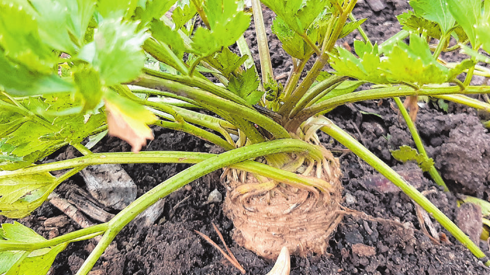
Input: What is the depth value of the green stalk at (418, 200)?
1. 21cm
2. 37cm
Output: 2
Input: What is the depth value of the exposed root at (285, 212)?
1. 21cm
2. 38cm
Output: 2
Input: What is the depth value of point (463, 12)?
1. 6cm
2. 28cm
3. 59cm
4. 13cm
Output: 2
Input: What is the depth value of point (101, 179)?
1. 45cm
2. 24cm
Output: 1
